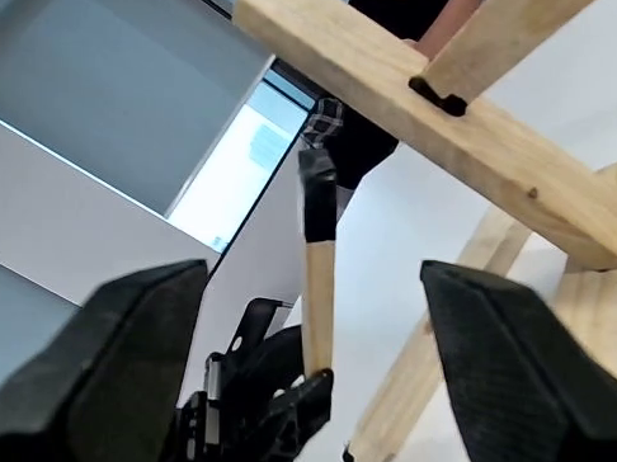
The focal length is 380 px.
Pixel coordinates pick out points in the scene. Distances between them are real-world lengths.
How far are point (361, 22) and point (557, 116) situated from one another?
22.6 cm

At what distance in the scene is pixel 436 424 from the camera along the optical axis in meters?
0.243

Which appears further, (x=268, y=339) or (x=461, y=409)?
(x=268, y=339)

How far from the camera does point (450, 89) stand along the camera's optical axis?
0.178 meters

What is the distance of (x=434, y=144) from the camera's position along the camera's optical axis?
0.619ft

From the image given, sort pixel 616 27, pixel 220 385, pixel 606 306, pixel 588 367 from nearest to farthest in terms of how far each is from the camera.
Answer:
pixel 588 367 → pixel 606 306 → pixel 220 385 → pixel 616 27

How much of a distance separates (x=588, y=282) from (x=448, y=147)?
0.308 feet

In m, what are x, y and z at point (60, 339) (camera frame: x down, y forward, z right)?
(0.017, 0.060, -0.040)

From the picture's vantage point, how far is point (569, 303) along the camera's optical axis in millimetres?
189

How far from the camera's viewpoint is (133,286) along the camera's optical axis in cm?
7.2

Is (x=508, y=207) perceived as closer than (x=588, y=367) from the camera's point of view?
No

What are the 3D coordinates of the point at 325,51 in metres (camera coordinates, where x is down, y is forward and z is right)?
(-0.084, 0.189, 0.008)

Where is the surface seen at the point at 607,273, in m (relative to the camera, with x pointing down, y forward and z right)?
(0.020, 0.181, 0.139)

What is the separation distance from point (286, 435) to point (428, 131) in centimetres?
16.6

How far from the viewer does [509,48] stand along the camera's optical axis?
15.2 centimetres

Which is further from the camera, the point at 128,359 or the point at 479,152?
the point at 479,152

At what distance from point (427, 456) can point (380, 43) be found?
0.782ft

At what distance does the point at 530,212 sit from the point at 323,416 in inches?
5.66

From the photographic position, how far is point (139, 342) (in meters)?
0.065

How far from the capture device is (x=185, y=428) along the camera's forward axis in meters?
0.217

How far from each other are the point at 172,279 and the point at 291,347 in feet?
0.492

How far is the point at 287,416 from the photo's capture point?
0.620 feet

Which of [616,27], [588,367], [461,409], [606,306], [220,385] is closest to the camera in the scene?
[588,367]
